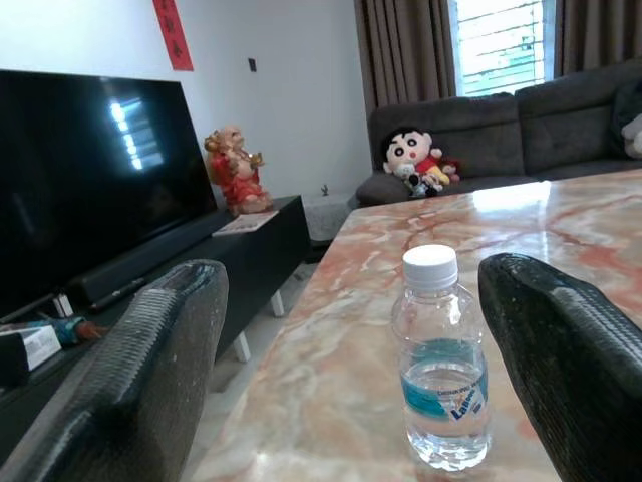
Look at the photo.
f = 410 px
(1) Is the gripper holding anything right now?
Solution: No, it doesn't appear to be holding anything.
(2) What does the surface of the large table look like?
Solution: It is glossy with a marble-like pattern of cream and reddish-brown swirls.
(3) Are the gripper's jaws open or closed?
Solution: The gripper is open, with its two jaws spread wide apart.
(4) From this vantage point, how far off is the spot at [437, 372]?
Solution: 0.217 metres
